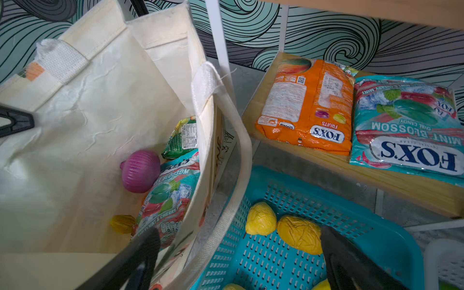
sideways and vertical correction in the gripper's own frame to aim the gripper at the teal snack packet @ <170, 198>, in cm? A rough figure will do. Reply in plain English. To line the gripper up with the teal snack packet @ <170, 198> in its own frame, it should move 10 cm to the left and 9 cm down.
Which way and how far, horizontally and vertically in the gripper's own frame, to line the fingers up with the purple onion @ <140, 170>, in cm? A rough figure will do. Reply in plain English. Aligning the claw with the purple onion @ <140, 170> in the gripper's frame takes 17 cm to the left and 8 cm down.
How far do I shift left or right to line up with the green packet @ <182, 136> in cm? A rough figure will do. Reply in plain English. With respect to the gripper tips, the lateral displacement of the green packet @ <182, 136> is 11 cm to the left.
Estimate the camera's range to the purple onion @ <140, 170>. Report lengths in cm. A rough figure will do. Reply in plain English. Looking through the camera, the purple onion @ <140, 170> is about 28 cm away.
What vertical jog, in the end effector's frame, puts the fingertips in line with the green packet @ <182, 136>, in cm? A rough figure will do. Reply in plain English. The up/down move of the end effector in its own frame that lines it up with the green packet @ <182, 136> is 5 cm down.
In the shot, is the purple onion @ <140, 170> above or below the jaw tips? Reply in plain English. In the shot, the purple onion @ <140, 170> is above the jaw tips.
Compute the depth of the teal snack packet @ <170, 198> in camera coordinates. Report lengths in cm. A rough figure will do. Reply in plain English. The range from the camera to the teal snack packet @ <170, 198> is 24 cm.
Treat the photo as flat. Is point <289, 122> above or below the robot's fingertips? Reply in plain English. In the photo, point <289, 122> is above the robot's fingertips.
